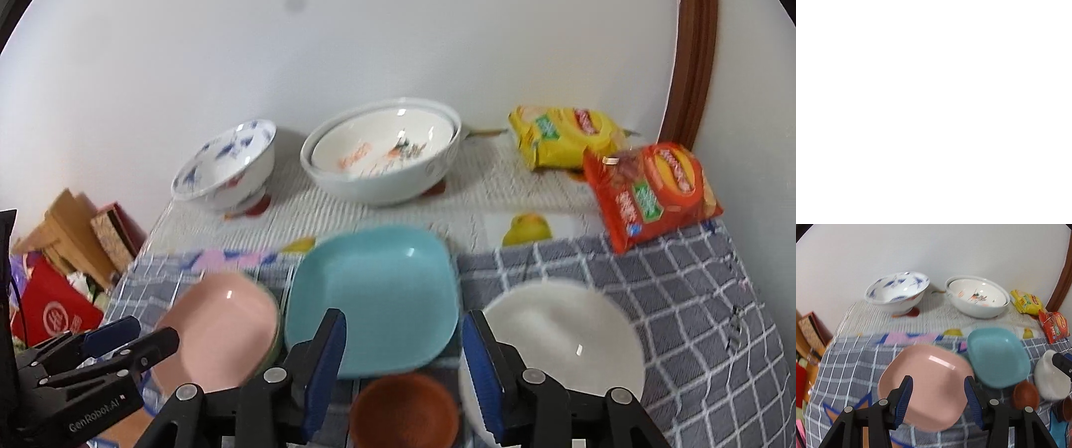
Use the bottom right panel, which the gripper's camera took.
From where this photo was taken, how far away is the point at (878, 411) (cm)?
About 6.1 cm from the camera.
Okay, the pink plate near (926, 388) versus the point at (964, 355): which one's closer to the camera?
The pink plate near (926, 388) is closer to the camera.
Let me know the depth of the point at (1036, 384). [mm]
It's 180 mm away.
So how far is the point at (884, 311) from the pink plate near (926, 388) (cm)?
About 21.6 cm.
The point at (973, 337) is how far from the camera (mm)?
Estimated at 266 mm.
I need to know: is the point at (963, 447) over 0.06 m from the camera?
Yes.
